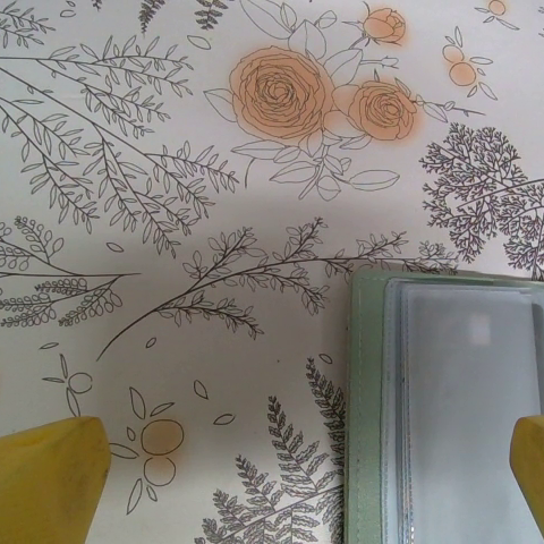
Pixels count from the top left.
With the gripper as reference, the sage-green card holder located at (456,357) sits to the right.
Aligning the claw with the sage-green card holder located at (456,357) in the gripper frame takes 4.6 cm to the right and 2.1 cm down.
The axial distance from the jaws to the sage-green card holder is 5.5 cm.
